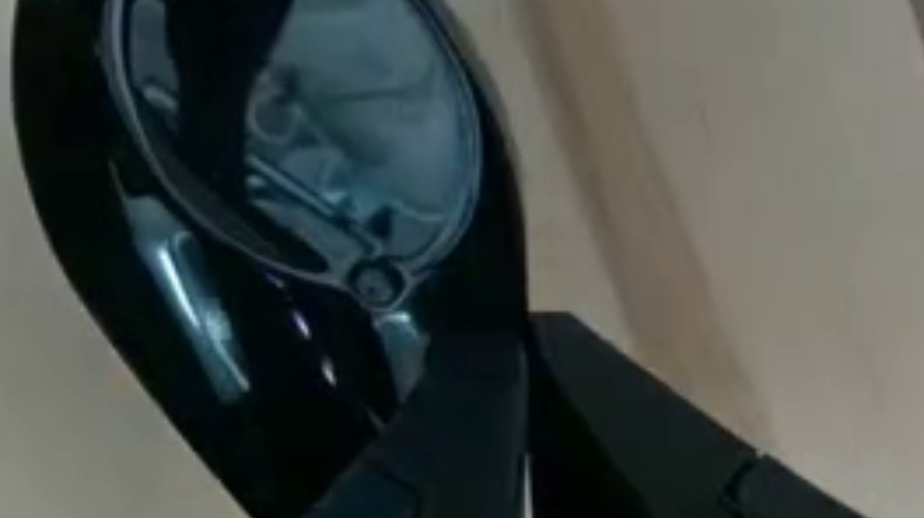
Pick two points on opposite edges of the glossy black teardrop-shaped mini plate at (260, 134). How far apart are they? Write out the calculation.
True size ~ 4.6 cm
Edge pixels: (78, 289), (441, 4)
Size in pixels = sqrt((441 - 78)**2 + (289 - 4)**2) = 462 px
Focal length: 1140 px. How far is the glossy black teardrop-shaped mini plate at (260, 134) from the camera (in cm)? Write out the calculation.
Depth = focal length * true size / size in pixels = 1140 * 4.6 / 462 = 11.4 cm
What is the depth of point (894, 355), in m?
0.135
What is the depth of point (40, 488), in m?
0.147
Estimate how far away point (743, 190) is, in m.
0.135
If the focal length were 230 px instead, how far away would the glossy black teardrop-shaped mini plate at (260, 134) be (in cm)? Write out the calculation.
Depth = focal length * true size / size in pixels = 230 * 4.6 / 462 = 2.3 cm
